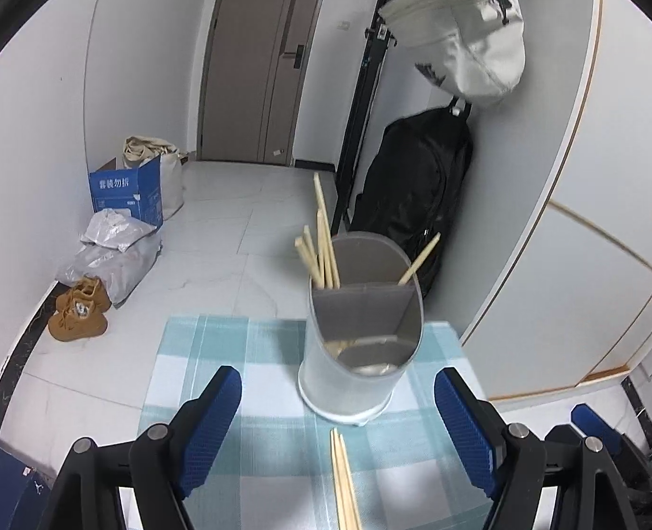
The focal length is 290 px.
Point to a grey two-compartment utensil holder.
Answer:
(359, 334)

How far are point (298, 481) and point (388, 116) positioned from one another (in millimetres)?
1205

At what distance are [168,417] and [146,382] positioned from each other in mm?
571

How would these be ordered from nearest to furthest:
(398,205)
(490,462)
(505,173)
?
(490,462)
(505,173)
(398,205)

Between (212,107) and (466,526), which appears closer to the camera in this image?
(466,526)

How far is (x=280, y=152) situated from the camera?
7.976ft

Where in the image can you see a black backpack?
(413, 197)

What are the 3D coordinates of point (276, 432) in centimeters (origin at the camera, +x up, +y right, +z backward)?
(-17.8, -5.5, -27.5)

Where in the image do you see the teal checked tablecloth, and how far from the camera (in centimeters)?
(252, 448), 25.3 centimeters

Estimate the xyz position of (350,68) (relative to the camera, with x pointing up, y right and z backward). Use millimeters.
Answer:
(1628, 179, -2011)

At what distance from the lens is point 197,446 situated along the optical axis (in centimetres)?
6.6

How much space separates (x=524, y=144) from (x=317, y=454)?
1.685 feet

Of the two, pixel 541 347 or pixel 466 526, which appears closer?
pixel 466 526

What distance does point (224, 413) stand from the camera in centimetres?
8.8

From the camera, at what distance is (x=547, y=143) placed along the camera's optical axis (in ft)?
0.990

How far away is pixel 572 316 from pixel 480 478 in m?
0.664

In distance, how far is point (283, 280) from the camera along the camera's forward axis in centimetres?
117.6

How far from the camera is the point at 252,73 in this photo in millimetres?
1981

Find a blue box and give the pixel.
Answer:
[126,194]

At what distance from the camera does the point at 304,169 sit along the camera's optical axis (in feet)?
8.072

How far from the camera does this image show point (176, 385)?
0.294m
